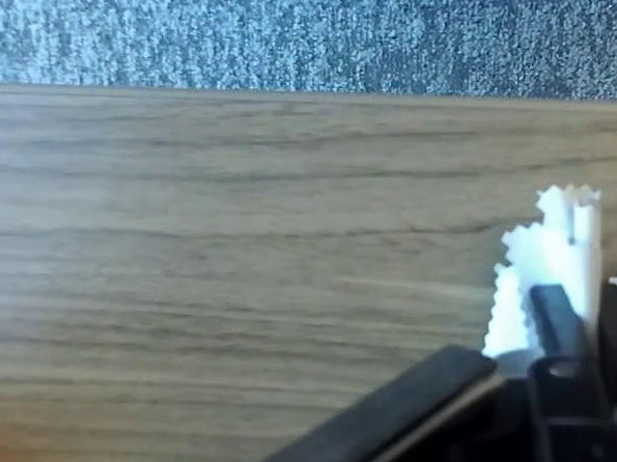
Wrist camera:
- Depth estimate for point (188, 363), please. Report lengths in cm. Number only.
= 23.7
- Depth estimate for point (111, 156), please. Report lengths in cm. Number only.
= 23.8
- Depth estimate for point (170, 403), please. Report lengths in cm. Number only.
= 24.1
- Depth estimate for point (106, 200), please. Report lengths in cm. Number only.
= 24.1
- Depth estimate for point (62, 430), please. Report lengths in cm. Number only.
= 25.6
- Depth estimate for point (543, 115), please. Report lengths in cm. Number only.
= 19.2
